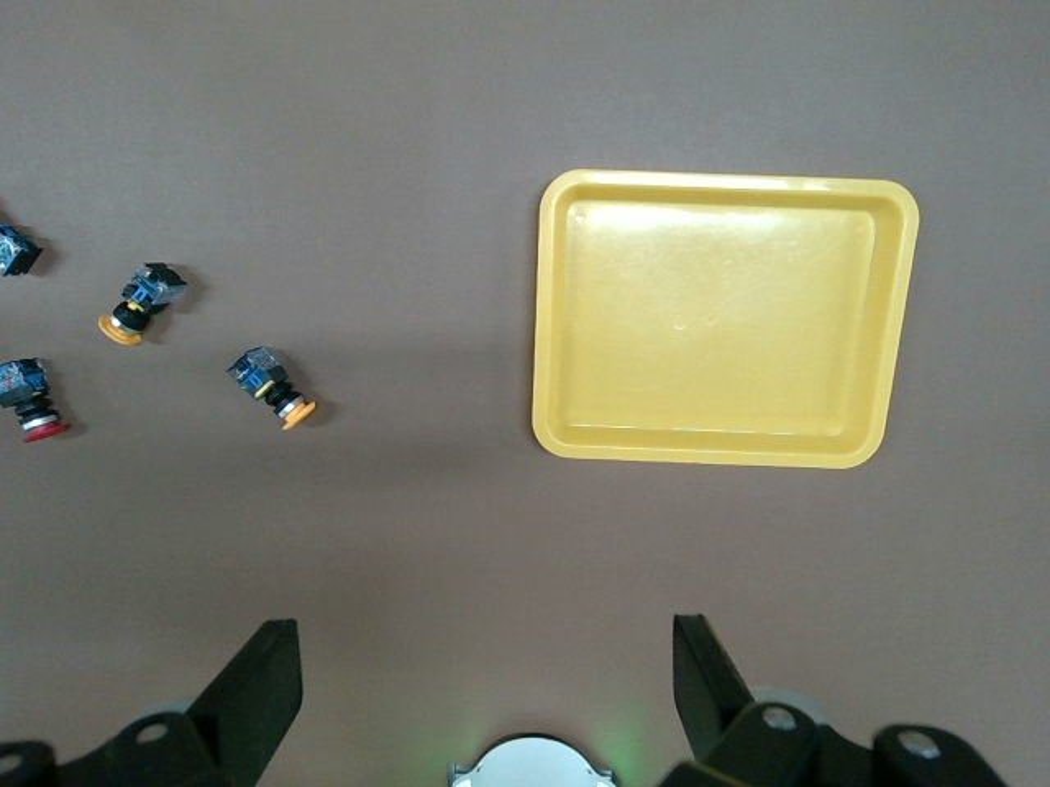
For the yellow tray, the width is 33.7 cm.
